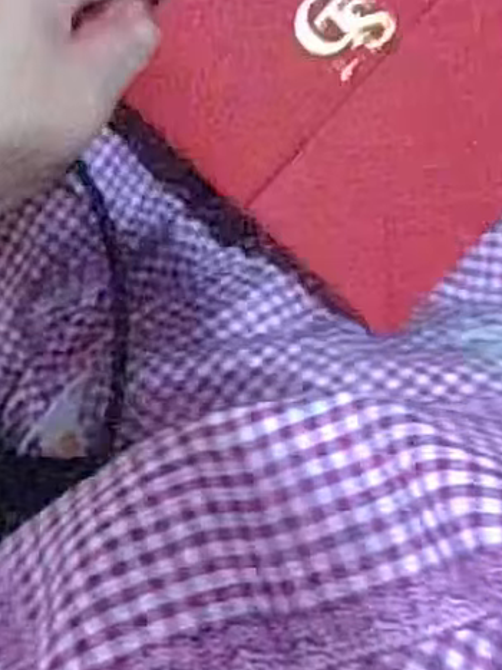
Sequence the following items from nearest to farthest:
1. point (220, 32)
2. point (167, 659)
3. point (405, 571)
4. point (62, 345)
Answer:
point (167, 659), point (405, 571), point (220, 32), point (62, 345)

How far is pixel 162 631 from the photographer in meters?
0.211

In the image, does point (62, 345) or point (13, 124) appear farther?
point (62, 345)

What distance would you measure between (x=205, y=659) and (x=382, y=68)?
0.708 feet

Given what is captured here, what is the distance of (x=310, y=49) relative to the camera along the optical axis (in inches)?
13.31

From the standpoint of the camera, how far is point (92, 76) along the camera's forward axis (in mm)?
291

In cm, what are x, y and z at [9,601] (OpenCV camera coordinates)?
(-5.7, 6.2, 23.8)

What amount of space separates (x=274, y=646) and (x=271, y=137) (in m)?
0.183

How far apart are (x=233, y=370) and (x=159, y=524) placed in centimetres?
12.4

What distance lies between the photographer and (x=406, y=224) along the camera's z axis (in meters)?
0.357

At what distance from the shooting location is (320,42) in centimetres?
33.8

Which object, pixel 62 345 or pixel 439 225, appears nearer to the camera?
pixel 439 225

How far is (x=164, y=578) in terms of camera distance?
0.723 feet

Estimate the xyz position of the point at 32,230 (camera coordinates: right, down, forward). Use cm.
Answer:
(-9.2, -4.4, 40.3)

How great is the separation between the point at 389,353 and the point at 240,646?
0.157 meters

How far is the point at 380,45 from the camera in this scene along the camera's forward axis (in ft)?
1.122

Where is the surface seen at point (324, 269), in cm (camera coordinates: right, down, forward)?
(2.6, -2.4, 35.4)

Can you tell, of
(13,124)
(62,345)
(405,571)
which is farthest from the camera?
(62,345)

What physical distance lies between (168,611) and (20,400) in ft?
0.680

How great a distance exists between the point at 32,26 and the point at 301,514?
153 millimetres

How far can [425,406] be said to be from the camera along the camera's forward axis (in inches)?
12.90

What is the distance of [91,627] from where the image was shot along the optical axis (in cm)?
21.0

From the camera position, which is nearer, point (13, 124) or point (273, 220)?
point (13, 124)
